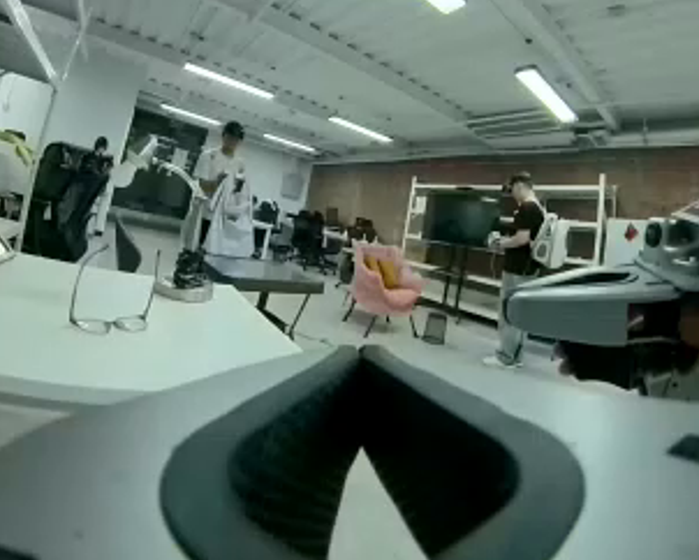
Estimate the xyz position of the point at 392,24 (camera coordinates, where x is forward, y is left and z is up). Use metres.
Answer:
(2.561, -0.400, 2.279)

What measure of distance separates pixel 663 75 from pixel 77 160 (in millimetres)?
5670

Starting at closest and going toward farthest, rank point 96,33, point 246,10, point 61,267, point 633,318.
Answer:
point 633,318
point 61,267
point 246,10
point 96,33

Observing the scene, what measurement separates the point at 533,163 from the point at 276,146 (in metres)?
3.781

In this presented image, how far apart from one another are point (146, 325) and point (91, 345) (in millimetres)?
144

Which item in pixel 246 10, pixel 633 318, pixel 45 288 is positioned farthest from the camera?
pixel 246 10

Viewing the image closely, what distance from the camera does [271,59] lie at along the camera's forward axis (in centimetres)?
360.0

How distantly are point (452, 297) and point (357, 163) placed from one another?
283.8cm

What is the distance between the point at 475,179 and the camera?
4874mm

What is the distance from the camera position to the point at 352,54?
3127mm

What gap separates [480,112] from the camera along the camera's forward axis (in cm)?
416.7

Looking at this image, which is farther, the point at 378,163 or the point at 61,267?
the point at 378,163

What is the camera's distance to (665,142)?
10.323ft

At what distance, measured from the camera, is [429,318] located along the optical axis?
3.832 m

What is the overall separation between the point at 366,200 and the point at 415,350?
3.293 meters

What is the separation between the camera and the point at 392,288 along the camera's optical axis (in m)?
3.587

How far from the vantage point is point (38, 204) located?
2.275 meters

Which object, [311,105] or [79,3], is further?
[311,105]

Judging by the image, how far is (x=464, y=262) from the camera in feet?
14.915

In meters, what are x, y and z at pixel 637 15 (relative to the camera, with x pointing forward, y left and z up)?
(1.670, -2.270, 1.829)

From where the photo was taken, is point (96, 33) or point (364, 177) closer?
point (96, 33)

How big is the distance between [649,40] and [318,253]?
15.571 feet

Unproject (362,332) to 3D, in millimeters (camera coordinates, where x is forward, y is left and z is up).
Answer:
(3479, -121, -505)
